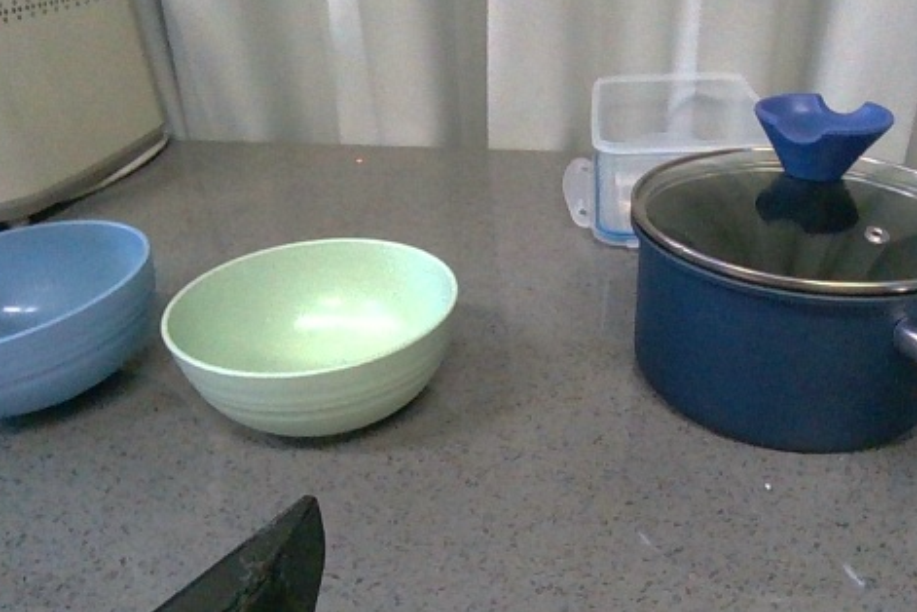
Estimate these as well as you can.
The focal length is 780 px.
[request] At what distance from the camera does the green bowl @ 310,336 appear in m? Tell me briefly.
[reply] 0.416 metres from the camera.
[request] Is the green bowl @ 310,336 small enough across to fit a 0.2 metres opening?
[reply] yes
